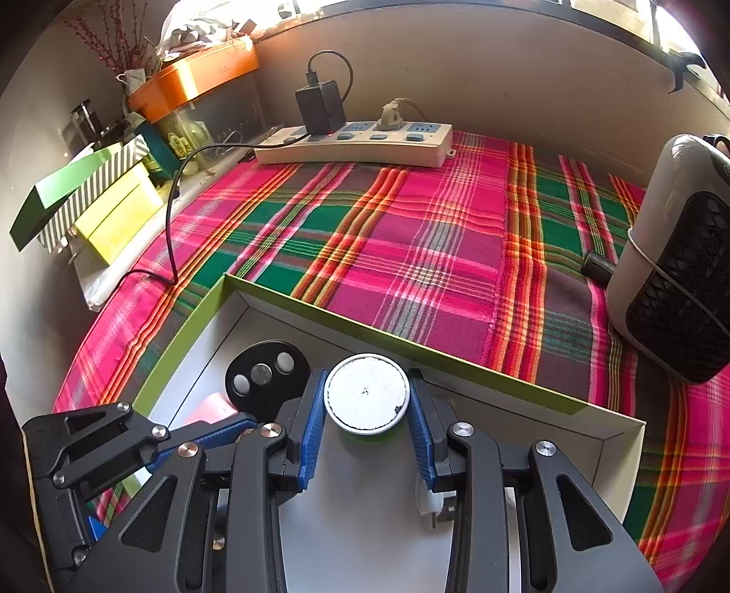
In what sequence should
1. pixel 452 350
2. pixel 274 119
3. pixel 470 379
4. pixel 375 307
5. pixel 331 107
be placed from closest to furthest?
1. pixel 470 379
2. pixel 452 350
3. pixel 375 307
4. pixel 331 107
5. pixel 274 119

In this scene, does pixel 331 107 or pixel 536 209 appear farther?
pixel 331 107

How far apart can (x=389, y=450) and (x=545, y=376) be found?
0.091 metres

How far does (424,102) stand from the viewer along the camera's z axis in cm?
32.8

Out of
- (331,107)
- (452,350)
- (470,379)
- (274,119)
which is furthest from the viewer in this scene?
(274,119)

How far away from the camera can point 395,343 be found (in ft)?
0.385

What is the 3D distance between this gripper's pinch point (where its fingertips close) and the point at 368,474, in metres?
0.044

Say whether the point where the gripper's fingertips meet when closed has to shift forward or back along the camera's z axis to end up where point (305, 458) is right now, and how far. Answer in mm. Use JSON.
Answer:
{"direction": "back", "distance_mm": 57}

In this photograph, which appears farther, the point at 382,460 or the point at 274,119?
the point at 274,119

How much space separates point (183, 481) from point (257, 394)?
0.249 ft

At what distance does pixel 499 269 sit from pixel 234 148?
1.609 feet

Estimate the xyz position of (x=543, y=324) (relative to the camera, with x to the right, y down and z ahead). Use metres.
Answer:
(0.107, 0.011, 0.141)

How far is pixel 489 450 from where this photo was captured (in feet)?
0.220

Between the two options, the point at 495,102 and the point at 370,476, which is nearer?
the point at 370,476

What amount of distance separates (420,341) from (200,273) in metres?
0.199

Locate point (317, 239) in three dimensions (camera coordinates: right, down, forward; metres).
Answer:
(-0.035, -0.052, 0.214)

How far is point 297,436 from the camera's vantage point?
7.7 cm

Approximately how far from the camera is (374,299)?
171 millimetres

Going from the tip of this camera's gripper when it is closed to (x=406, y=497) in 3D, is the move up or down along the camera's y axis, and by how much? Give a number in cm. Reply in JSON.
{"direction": "down", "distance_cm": 5.0}

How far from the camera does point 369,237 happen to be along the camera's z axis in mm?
204

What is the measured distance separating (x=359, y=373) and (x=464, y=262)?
0.364ft

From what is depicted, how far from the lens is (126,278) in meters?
0.258

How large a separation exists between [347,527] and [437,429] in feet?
0.245

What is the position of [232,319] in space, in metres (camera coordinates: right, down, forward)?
(-0.087, 0.008, 0.174)

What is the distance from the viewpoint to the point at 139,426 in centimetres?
8.8

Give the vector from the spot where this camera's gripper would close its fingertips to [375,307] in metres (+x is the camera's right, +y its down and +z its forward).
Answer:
(0.006, -0.036, 0.038)

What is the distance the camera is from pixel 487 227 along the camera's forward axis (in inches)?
7.62
